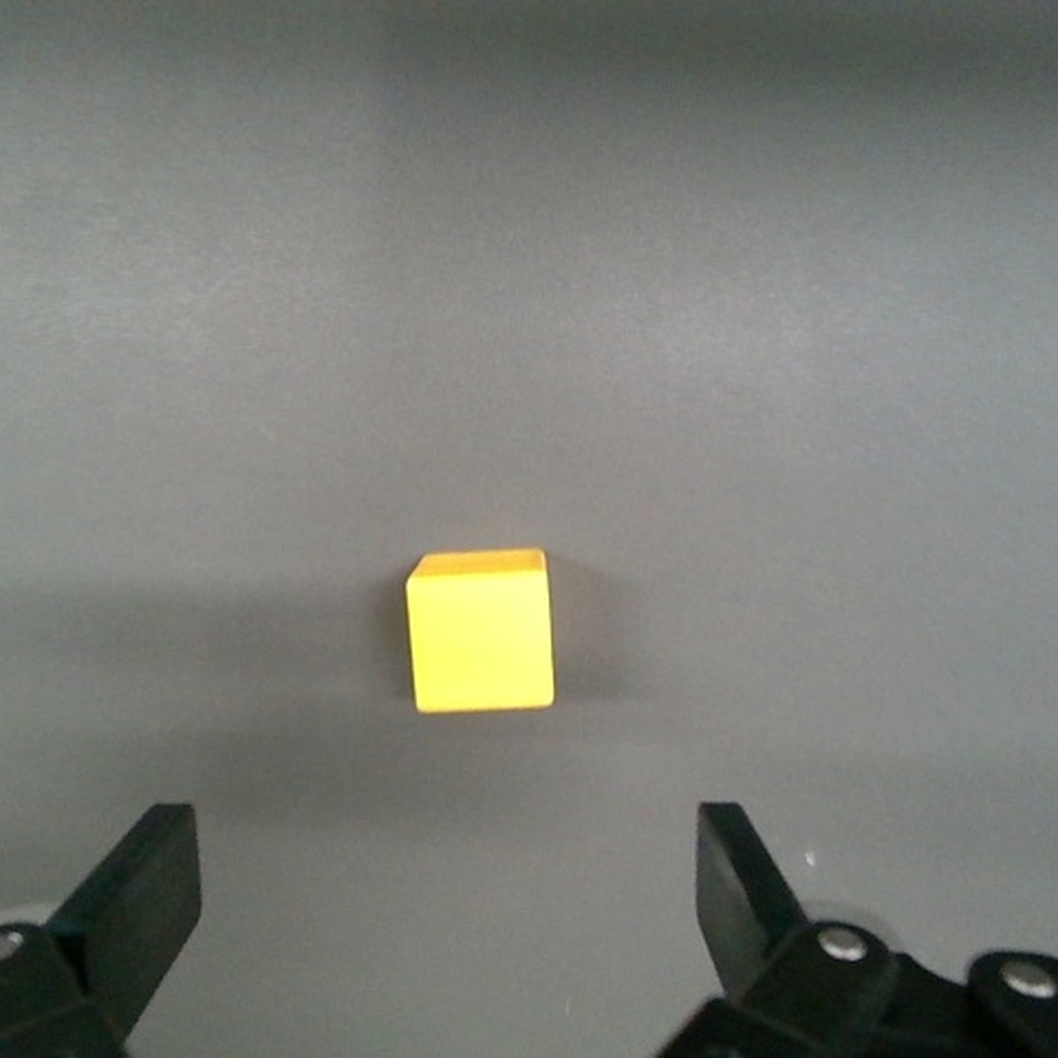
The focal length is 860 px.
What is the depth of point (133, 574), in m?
0.351
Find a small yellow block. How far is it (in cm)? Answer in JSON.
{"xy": [477, 605], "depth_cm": 29.5}
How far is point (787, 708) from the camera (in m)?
0.352
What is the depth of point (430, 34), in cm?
32.0
